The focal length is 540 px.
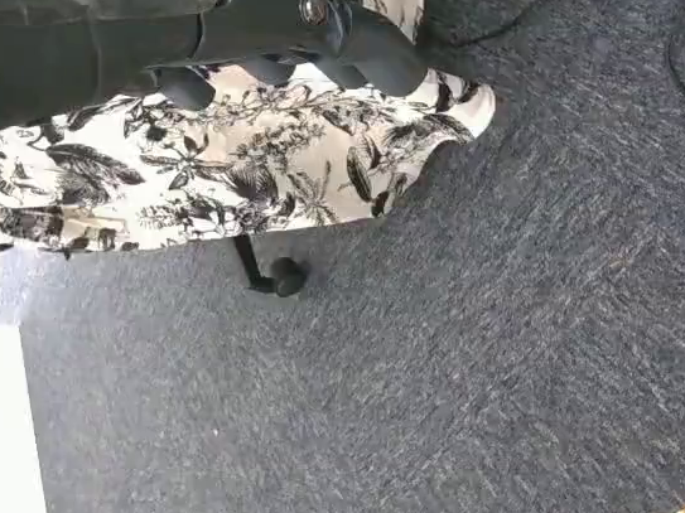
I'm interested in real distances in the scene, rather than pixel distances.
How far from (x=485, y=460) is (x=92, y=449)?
3.030 feet

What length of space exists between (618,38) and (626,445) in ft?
0.932

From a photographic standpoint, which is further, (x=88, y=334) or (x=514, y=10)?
(x=88, y=334)

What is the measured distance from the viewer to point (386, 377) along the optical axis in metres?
0.536

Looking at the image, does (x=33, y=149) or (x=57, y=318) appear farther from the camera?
(x=57, y=318)

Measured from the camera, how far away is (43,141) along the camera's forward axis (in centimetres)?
34.0

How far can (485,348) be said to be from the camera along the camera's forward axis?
0.464 metres

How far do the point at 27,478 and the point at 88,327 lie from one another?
431 mm

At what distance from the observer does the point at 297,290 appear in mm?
631

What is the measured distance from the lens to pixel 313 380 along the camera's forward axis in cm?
60.9

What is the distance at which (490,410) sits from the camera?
0.458 m

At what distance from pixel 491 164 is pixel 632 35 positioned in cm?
13.2

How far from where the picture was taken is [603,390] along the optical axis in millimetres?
398

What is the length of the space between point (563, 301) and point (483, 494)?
0.567 ft

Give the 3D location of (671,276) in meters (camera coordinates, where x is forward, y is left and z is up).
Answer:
(0.373, -0.212, -0.013)

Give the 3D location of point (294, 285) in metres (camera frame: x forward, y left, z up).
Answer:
(0.625, 0.057, -0.033)

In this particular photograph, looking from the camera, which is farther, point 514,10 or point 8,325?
point 8,325

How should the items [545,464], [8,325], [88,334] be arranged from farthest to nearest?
[8,325] → [88,334] → [545,464]

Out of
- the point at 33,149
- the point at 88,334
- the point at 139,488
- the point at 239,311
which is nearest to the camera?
the point at 33,149

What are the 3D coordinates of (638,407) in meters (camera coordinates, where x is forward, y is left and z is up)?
(0.382, -0.196, -0.101)

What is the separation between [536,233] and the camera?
0.438m

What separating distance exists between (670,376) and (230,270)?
529 mm

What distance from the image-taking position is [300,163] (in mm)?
427
